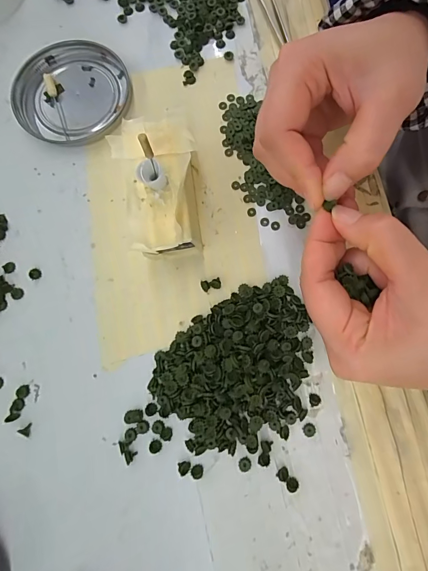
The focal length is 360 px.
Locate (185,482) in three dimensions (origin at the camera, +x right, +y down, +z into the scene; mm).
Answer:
(-11, 105, 230)

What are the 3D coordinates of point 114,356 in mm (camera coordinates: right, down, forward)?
(-56, 37, 243)

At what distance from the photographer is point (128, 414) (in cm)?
23.9

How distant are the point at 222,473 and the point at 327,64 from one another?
229 millimetres

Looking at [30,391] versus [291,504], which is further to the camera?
[30,391]

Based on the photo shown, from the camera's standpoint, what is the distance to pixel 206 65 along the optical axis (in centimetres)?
24.1

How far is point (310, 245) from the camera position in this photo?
17.0 centimetres

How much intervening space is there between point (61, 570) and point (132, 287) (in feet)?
0.505

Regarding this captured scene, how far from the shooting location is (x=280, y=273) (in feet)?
0.750

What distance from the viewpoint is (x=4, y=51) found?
264 millimetres

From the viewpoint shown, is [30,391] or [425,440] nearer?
[425,440]

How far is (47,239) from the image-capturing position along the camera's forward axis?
0.254m

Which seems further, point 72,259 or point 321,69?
point 72,259

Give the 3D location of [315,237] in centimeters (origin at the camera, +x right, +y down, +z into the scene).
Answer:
(5.2, -2.6, 16.9)

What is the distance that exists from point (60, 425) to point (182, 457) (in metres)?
0.075

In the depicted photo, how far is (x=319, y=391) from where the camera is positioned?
0.727 feet

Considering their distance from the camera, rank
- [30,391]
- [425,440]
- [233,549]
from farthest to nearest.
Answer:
[30,391] → [233,549] → [425,440]

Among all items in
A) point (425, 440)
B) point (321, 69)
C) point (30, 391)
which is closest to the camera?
point (321, 69)

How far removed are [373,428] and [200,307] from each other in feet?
0.406

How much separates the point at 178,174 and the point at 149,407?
0.454 feet

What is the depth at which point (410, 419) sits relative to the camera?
204mm

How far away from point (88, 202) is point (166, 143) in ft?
0.243

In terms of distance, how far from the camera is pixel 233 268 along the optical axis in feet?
0.766
